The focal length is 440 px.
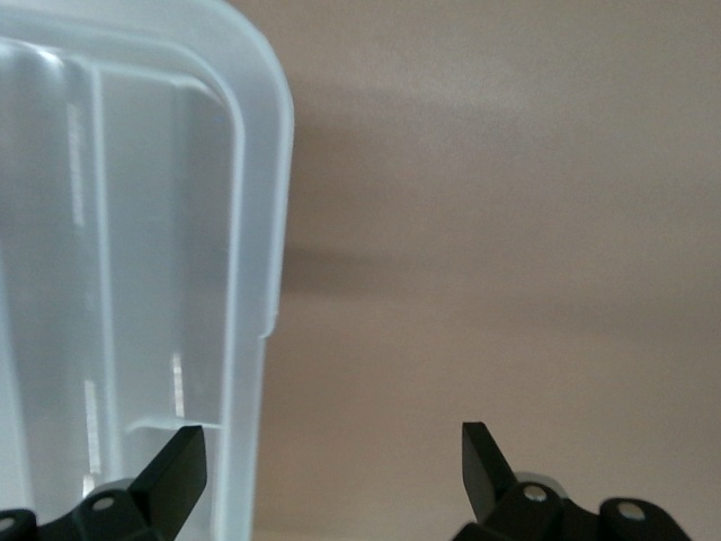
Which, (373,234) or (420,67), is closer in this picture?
(420,67)

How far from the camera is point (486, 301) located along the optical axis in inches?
13.95

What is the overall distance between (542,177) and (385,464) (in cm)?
28.9

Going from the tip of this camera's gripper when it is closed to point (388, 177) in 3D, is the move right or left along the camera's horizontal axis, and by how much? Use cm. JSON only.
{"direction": "right", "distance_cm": 2.9}

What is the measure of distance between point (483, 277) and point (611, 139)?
0.14 metres

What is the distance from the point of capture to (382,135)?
1.015 ft

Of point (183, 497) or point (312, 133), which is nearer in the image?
point (183, 497)

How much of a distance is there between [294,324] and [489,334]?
16.2 centimetres

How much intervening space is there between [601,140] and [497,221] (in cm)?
9.2

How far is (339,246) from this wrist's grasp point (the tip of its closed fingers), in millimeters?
191

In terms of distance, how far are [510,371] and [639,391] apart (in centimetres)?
12.1

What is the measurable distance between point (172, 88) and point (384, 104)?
0.14 meters

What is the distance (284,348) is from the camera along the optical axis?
1.204ft

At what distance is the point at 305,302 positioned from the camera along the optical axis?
353 millimetres

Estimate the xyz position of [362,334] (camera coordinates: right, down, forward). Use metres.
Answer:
(-0.001, 0.051, 0.363)

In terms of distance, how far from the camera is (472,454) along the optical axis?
0.13 metres

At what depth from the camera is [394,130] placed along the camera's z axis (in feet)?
1.01

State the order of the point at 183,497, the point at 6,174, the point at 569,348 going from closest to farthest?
the point at 183,497
the point at 6,174
the point at 569,348

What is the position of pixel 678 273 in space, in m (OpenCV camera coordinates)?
(0.254, 0.001, 0.348)

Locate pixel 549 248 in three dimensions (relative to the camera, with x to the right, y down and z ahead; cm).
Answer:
(14.5, -1.9, 33.9)

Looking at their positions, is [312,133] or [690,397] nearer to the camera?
[312,133]

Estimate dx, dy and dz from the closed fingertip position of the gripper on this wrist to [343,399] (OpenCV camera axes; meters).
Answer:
(-0.007, 0.053, 0.221)

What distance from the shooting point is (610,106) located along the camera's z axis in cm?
30.5

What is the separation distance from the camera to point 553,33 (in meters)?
0.29

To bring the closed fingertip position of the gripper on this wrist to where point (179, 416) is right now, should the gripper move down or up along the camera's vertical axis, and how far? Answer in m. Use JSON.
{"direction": "down", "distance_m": 0.055}

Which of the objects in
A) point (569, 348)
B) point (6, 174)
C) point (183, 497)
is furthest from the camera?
point (569, 348)

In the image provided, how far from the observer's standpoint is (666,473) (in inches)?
16.43
